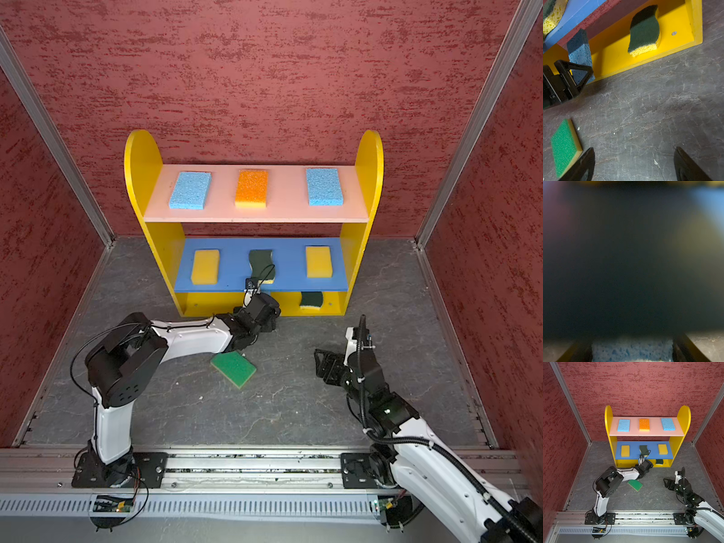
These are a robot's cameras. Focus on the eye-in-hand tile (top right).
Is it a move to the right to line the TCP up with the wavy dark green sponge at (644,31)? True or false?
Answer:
True
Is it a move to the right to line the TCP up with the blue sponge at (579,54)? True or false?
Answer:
False
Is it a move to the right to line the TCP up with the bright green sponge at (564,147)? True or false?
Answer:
False
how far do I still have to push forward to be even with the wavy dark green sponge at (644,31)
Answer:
19.8 cm
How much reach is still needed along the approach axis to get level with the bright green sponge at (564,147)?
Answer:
11.1 cm
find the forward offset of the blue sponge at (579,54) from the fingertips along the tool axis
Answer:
21.6 cm
